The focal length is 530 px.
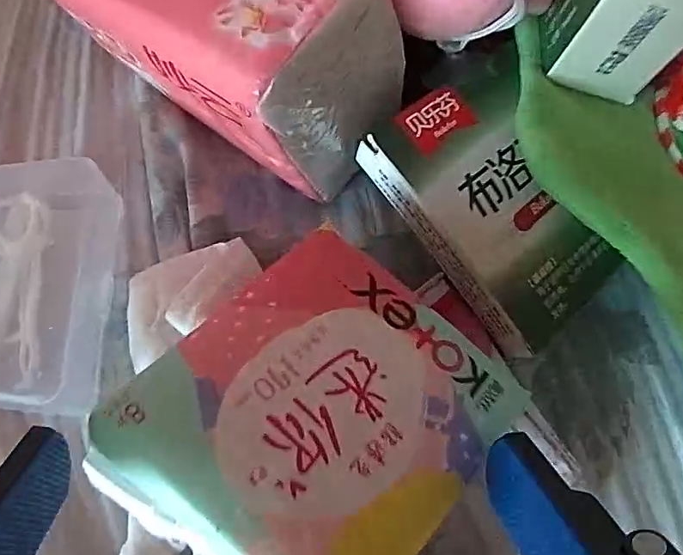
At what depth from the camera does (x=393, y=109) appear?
0.534 feet

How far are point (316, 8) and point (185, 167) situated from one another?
0.309 feet

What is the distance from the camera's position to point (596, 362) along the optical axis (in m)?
0.159

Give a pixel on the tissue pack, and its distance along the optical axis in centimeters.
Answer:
[208,39], 10.5 centimeters

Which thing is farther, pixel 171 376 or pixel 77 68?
pixel 77 68

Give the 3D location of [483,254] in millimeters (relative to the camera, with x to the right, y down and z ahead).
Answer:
(40, -6, 146)

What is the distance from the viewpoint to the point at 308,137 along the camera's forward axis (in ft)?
0.438

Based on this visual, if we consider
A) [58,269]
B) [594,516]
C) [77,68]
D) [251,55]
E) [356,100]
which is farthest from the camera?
[77,68]

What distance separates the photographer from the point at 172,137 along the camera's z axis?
187 millimetres

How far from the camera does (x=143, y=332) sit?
0.154 meters

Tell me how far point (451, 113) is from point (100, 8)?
103 millimetres

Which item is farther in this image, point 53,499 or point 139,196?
point 139,196

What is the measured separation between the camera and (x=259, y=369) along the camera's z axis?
106mm

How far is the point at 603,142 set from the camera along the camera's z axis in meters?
0.147

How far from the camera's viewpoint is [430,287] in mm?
162

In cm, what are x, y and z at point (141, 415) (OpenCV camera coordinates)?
(-4.0, 2.8, 10.0)

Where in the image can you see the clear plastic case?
(27, 280)

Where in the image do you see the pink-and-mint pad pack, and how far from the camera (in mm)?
(311, 435), 101 mm

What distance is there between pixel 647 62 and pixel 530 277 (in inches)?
2.92

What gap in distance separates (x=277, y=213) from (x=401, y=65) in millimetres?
64
